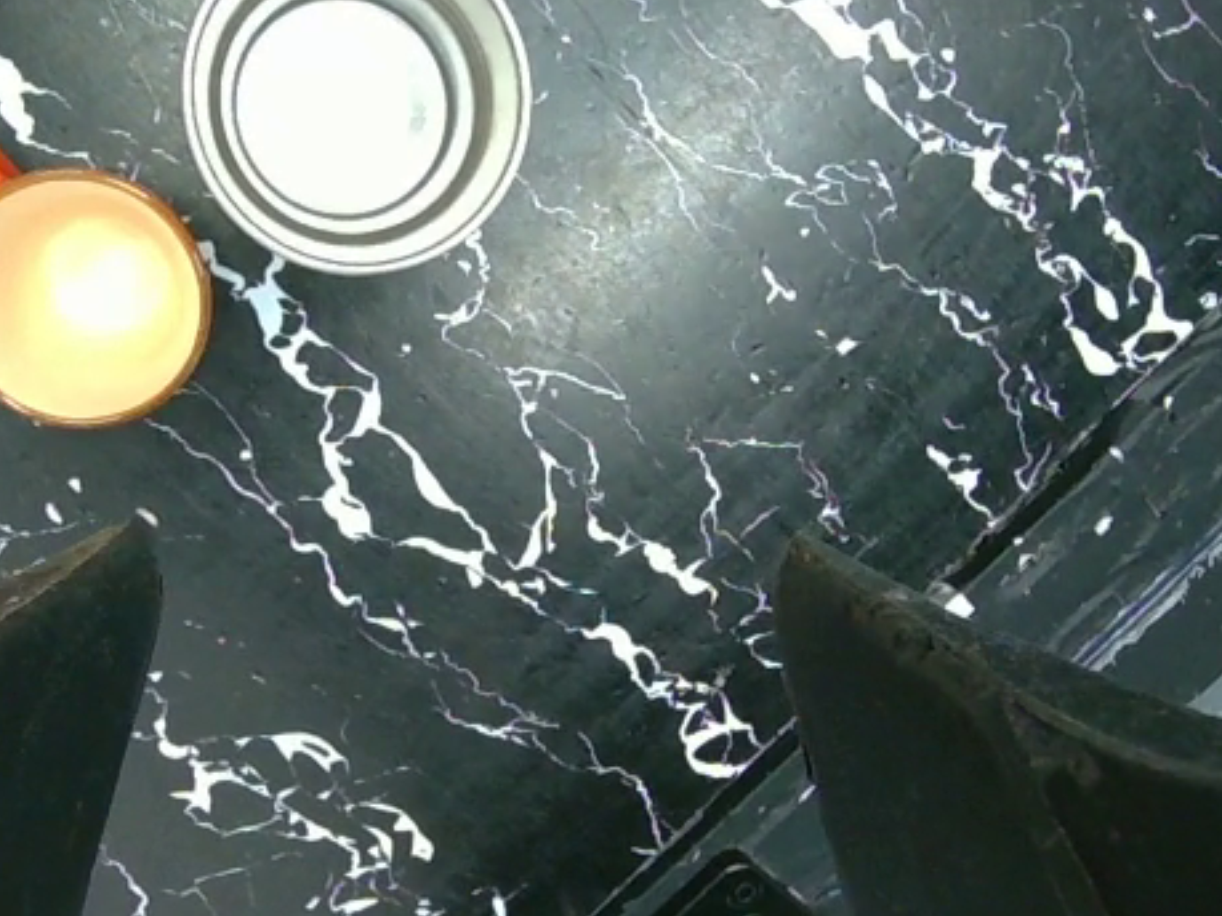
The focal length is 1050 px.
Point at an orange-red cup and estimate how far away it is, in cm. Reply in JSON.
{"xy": [75, 296], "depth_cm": 26.5}
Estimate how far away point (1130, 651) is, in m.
0.411
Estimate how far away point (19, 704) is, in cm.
10.5
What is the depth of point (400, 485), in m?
0.344
